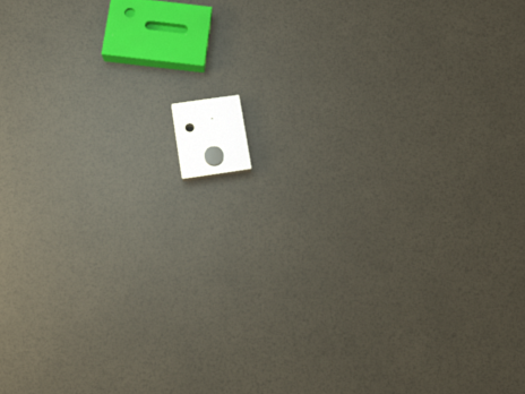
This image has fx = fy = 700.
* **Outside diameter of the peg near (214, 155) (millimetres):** 23
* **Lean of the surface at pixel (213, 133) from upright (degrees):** 90
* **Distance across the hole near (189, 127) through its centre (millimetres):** 12
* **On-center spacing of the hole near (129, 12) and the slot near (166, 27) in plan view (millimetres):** 46
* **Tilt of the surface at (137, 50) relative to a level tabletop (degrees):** 0
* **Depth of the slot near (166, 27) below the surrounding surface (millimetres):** 9
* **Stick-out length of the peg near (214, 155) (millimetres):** 7
